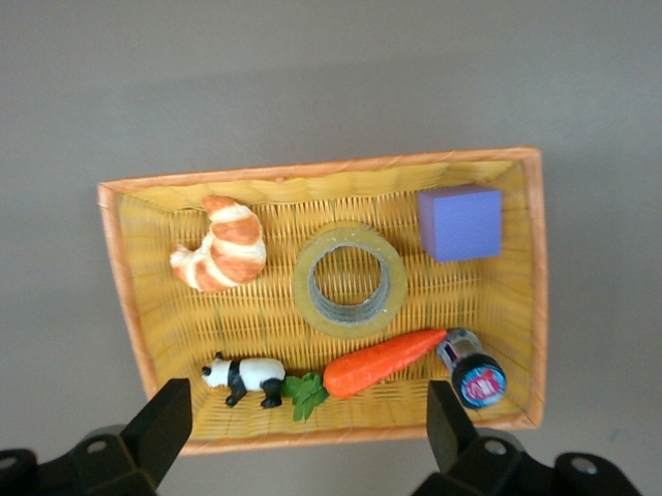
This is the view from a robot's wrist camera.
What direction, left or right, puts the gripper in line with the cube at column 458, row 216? From what I can see, right.
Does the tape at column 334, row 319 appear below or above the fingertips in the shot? In the shot, the tape at column 334, row 319 is above the fingertips.
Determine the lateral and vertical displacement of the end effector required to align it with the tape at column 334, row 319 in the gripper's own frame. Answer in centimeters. The in-plane displacement from the gripper axis to the tape at column 334, row 319 amounts to 1.0 cm to the right and 2.6 cm down.
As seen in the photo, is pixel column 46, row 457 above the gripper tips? No.
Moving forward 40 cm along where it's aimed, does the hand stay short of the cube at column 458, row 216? no
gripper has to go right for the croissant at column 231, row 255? no
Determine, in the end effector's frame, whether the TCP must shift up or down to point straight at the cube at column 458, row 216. In the tool frame, the vertical direction toward the cube at column 458, row 216 is up.
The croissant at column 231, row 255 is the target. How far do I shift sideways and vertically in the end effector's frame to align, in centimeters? It's 8.7 cm to the left and 4.0 cm up.
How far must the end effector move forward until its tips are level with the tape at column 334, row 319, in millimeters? About 236 mm, forward only.
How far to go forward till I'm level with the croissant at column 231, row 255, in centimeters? Estimated 21.9 cm.
